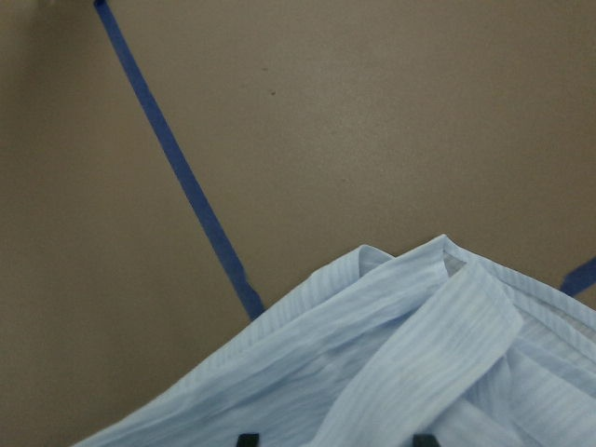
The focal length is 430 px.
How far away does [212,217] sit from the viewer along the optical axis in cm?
25.2

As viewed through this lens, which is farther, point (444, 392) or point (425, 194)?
point (425, 194)

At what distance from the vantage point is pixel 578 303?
19.9cm

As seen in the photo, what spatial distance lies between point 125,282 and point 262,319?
85mm

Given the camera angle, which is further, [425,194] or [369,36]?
[369,36]

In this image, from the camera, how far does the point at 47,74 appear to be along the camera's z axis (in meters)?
0.317

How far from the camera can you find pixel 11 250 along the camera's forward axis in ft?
0.872

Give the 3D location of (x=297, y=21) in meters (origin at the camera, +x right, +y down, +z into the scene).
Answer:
(-0.001, -0.137, 0.295)

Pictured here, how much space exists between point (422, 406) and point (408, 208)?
100 mm

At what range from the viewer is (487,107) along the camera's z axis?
24.7cm

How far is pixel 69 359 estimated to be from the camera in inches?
9.19

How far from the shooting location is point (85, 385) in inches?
8.92

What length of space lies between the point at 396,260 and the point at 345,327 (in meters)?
0.043

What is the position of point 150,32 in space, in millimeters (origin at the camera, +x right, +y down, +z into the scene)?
(-109, -139, 315)

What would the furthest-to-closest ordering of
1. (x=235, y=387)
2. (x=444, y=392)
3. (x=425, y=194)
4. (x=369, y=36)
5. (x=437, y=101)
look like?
(x=369, y=36)
(x=437, y=101)
(x=425, y=194)
(x=235, y=387)
(x=444, y=392)

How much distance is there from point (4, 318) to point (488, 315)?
265 mm

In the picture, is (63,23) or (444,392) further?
(63,23)

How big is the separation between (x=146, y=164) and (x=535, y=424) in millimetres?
249

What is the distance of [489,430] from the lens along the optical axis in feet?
0.584

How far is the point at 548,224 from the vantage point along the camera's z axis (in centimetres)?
21.6

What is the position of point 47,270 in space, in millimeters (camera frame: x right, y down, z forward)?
(-150, 29, 256)

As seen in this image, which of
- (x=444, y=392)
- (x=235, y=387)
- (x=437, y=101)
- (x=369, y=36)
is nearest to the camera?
(x=444, y=392)

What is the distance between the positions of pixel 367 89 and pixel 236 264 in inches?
5.25
